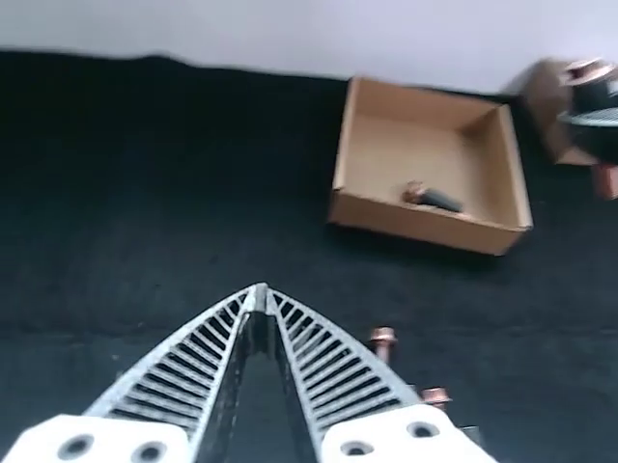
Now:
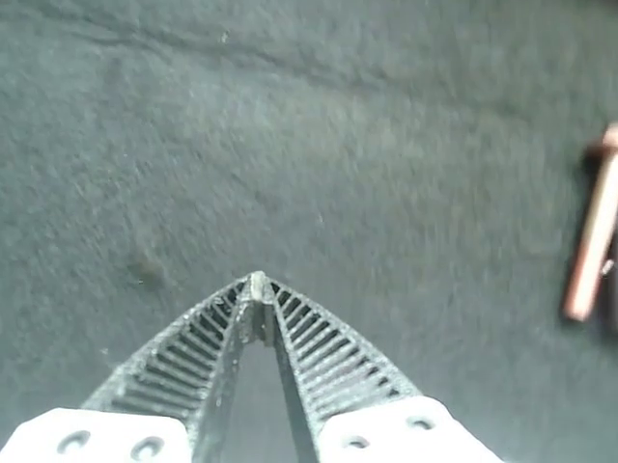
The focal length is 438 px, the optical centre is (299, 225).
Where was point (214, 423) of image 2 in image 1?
on the gripper
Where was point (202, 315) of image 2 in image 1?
on the gripper
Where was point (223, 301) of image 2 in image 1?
on the gripper
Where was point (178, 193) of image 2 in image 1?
hidden
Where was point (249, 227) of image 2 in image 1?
hidden
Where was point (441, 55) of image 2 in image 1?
hidden
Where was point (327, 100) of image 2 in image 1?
hidden
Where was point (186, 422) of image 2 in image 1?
on the gripper
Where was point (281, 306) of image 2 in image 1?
on the gripper
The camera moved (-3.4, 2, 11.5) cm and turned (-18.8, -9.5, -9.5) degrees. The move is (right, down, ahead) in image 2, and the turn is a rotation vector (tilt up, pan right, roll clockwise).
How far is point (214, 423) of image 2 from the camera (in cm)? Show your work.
In image 1: it moves with the camera, so can't triangulate
Estimated depth ≈ 8.8 cm
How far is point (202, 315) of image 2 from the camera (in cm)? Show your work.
In image 1: it moves with the camera, so can't triangulate
Estimated depth ≈ 10.6 cm
